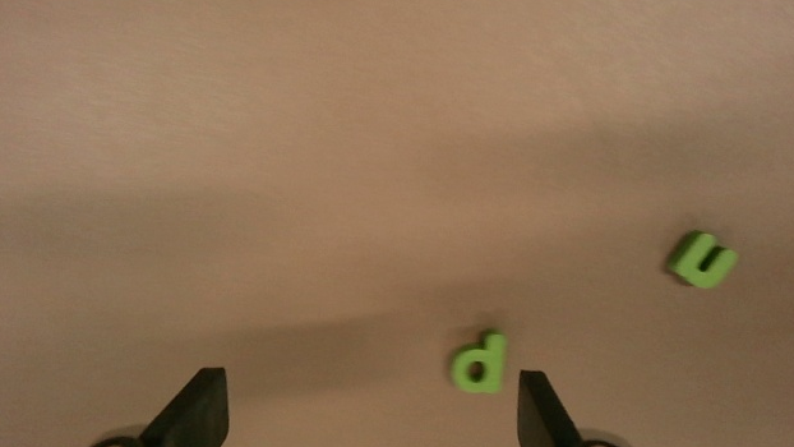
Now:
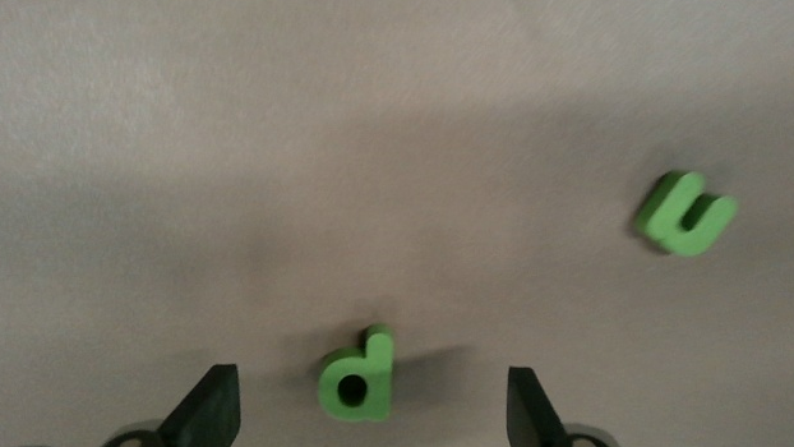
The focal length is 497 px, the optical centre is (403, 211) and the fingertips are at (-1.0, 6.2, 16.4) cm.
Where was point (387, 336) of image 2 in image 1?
[501, 336]
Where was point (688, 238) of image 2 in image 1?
[704, 276]
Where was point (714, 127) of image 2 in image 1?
[723, 201]
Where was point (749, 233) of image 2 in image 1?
[747, 273]
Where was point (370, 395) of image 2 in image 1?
[487, 375]
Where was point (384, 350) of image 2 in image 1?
[499, 345]
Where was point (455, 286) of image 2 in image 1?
[545, 303]
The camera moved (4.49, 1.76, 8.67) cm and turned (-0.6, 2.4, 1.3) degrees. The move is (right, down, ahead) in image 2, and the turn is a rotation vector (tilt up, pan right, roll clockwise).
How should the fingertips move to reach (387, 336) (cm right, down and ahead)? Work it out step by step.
Match in image 1: (501, 336)
Lens distortion: small
Without the rotation = (501, 336) rotated by (0.6, -2.4, -1.3) degrees = (482, 328)
Disparity in x = 482 - 387 = 95 px
Pixels from centre = 482 - 403 = 79 px
Depth = (focal length · move right - pixels from centre · move ahead) / disparity = (497 · 4.49 - 79 · 8.67) / 95 = (2231.53 - 684.93) / 95 = 1546.6 / 95 = 16.3 cm
Right of the camera = (x - centre x) · depth / focal length = (387 - 403) · 16.3 / 497 = -0.5 cm
Down from the camera = (y - centre y) · depth / focal length = (336 - 211) · 16.3 / 497 = 4.1 cm
From the fingertips = (right, down, depth) - fingertips = (-0.5, 4.1, 16.3) - (-1.0, 6.2, 16.4) = (0.5, -2.1, -0.1) cm
Between the fingers? no
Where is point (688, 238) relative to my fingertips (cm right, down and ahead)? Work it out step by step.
Match in image 1: (704, 276)
Lens distortion: small
Without the rotation = (704, 276) rotated by (0.6, -2.4, -1.3) degrees = (677, 263)
Disparity in y = 263 - 238 = 25 px
Pixels from centre = 263 - 211 = 52 px
Depth = (focal length · move down - pixels from centre · move ahead) / disparity = (497 · 1.76 - 52 · 8.67) / 25 = (874.72 - 450.84) / 25 = 423.88 / 25 = 17.0 cm
Right of the camera ≈ 9.9 cm
Down from the camera ≈ 0.9 cm
From the fingertips = (right, down, depth) - fingertips = (9.9, 0.9, 17.0) - (-1.0, 6.2, 16.4) = (10.9, -5.3, 0.6) cm
Between the fingers? no
